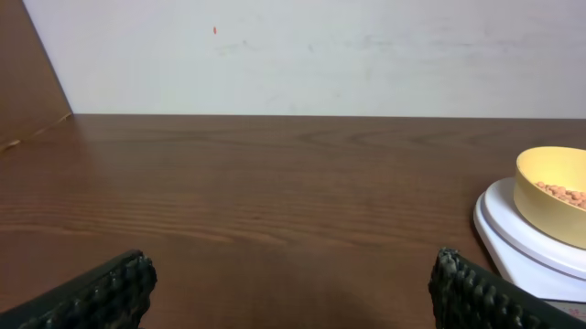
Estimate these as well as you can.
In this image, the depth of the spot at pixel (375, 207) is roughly 36.2 cm.
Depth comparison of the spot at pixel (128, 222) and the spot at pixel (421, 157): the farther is the spot at pixel (421, 157).
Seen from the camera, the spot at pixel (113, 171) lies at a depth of 44.5 cm.
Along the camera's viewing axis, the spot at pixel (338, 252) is 30.4 cm out.
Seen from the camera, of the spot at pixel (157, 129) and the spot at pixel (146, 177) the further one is the spot at pixel (157, 129).
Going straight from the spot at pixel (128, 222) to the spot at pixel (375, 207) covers 29.5 cm.
